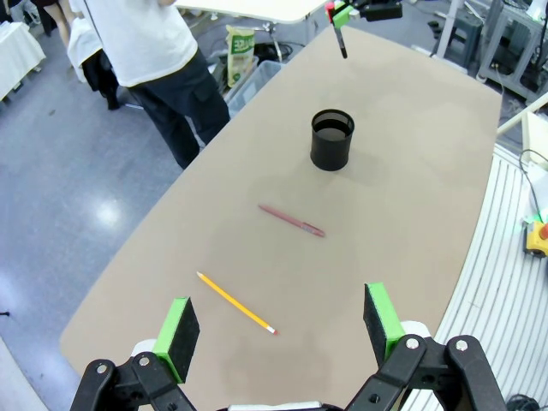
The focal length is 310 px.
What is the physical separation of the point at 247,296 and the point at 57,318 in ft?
5.326

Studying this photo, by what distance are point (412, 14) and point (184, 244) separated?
11.276 ft

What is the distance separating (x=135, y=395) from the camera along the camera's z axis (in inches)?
3.60

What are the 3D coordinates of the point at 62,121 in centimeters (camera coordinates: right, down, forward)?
(-186.4, -79.0, 220.3)

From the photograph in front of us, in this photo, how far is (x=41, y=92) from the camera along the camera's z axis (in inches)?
97.69

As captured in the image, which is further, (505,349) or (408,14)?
(408,14)

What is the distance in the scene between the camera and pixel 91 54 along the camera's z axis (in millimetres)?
1697

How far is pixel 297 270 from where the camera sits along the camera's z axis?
0.551 meters

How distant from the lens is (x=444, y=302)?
1.633ft

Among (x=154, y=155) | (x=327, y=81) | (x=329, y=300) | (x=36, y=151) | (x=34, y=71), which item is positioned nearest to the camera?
(x=329, y=300)

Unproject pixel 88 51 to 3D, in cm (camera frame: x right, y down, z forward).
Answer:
(-128.5, -110.1, 167.8)

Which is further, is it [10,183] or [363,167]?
[10,183]

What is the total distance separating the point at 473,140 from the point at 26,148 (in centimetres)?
310.6

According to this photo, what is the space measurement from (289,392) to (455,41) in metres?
3.093

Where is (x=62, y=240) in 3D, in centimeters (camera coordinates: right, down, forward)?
(-137.0, 18.8, 168.5)

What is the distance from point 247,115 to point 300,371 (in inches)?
22.55

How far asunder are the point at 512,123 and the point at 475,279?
0.940 metres

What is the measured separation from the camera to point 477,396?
0.065 metres

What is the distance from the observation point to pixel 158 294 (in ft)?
1.795

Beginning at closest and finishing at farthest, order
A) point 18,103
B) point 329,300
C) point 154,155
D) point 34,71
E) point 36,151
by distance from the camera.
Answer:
1. point 329,300
2. point 154,155
3. point 36,151
4. point 18,103
5. point 34,71

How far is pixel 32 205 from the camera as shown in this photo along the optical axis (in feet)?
6.006

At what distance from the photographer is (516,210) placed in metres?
0.705

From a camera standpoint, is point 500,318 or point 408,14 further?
point 408,14
